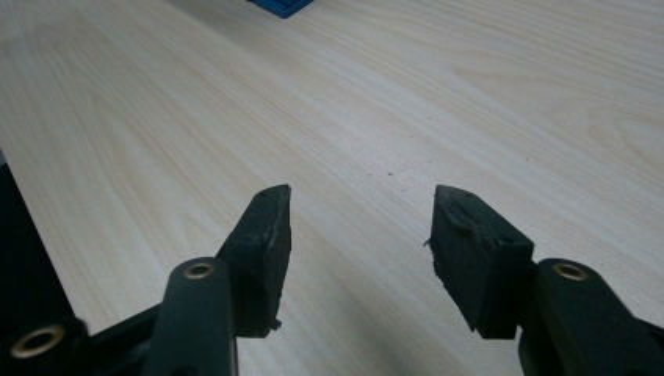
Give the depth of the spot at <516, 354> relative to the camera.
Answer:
around 0.13 meters
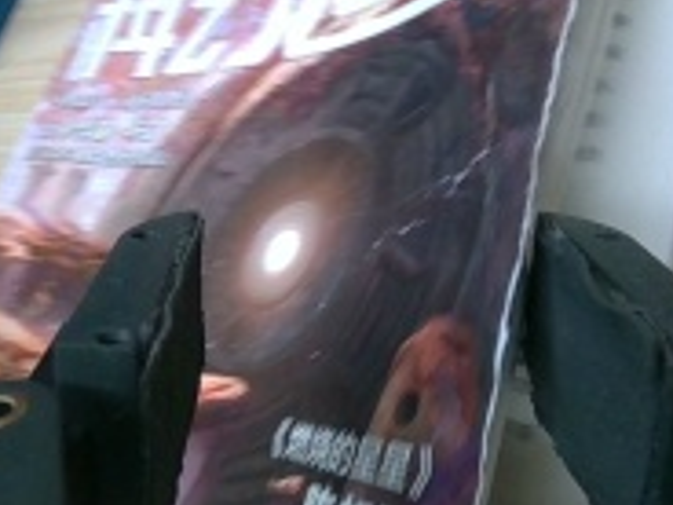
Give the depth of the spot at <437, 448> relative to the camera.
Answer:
around 0.09 meters
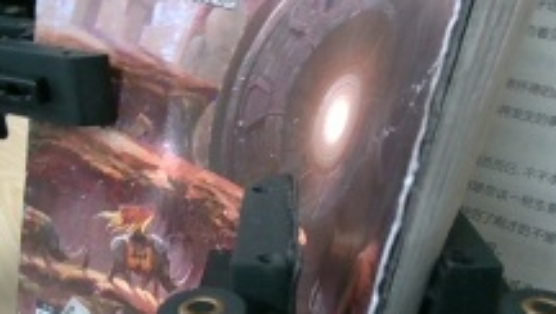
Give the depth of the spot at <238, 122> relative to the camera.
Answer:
around 0.15 meters
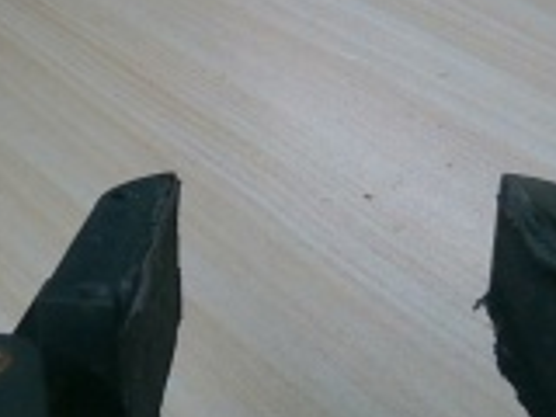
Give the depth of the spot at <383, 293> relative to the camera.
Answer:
around 0.17 meters
